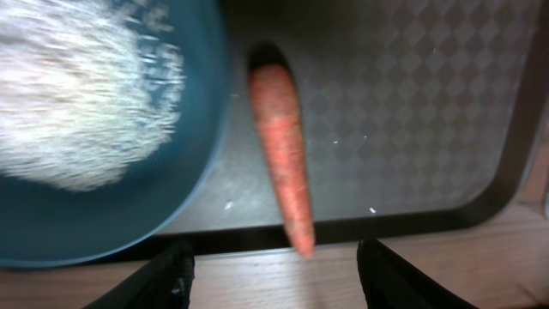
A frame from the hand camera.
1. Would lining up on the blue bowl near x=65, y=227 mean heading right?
no
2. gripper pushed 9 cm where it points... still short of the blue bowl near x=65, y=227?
no
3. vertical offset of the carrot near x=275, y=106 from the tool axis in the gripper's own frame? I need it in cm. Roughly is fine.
In the gripper frame, the vertical correction needed to align with the carrot near x=275, y=106 is 3 cm up.
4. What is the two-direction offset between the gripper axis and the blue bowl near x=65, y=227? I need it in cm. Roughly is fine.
The gripper should go 13 cm to the left and 4 cm down.
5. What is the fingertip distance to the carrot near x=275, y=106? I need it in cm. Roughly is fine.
9 cm from the fingertips.
